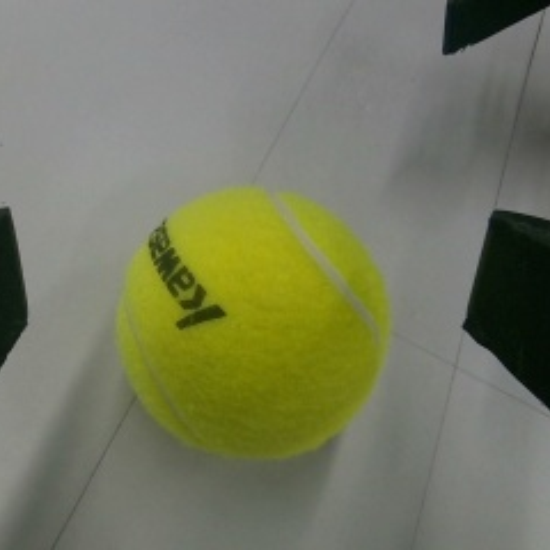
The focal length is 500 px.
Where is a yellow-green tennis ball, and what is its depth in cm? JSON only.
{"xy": [253, 319], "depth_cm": 9.5}
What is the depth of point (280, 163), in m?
0.194
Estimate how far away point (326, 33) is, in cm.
23.2
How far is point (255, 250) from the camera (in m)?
0.099
